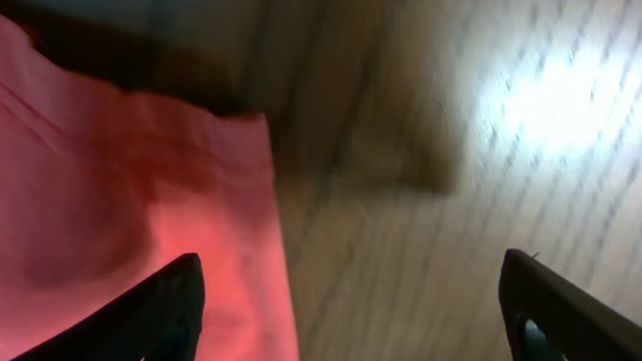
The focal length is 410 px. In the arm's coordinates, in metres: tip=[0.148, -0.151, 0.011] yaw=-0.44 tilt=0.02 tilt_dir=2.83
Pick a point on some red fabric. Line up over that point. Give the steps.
Red fabric: at (108, 181)
Where the gripper would land: (350, 216)
Gap right in the picture: about -0.064 m
Gap up in the picture: about 0.015 m
Picture right, in the arm's axes = (cos(yaw), sin(yaw)) = (cos(-0.44), sin(-0.44)) = (0.905, -0.426)
Picture up, in the arm's axes = (-sin(yaw), cos(yaw)) = (0.426, 0.905)
Move = gap right * picture right + gap up * picture up = -0.064 * (0.905, -0.426) + 0.015 * (0.426, 0.905) = (-0.052, 0.041) m
Target = tip + move = (0.148, -0.151) + (-0.052, 0.041) = (0.096, -0.110) m
Length of the move = sqrt((-0.052)^2 + 0.041^2) = 0.066 m
Lined up before moving (within 0.02 m)? 0.066 >= 0.02, so no
